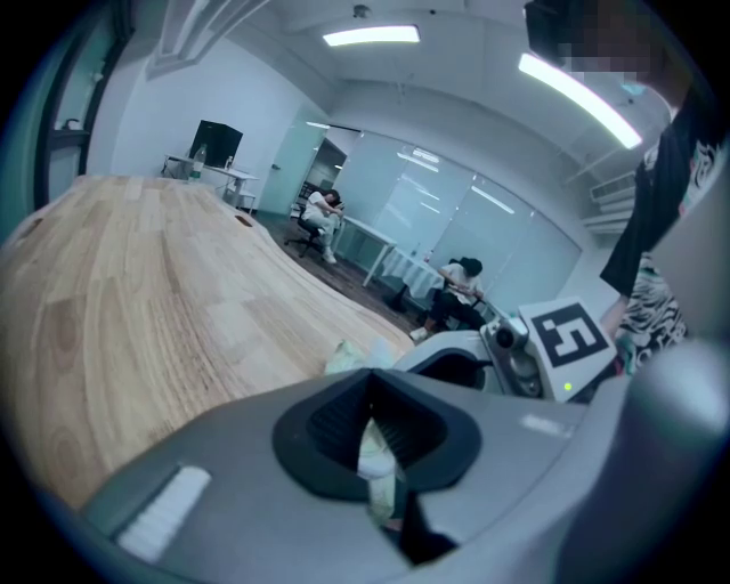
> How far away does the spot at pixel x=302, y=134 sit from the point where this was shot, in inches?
105.0in
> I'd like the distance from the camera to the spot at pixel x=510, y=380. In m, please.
0.098m
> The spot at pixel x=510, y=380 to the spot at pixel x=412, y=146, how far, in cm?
356.6cm
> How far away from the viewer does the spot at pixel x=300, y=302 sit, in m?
0.327m
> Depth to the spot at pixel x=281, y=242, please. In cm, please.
246.2cm
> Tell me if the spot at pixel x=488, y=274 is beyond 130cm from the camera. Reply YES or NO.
YES
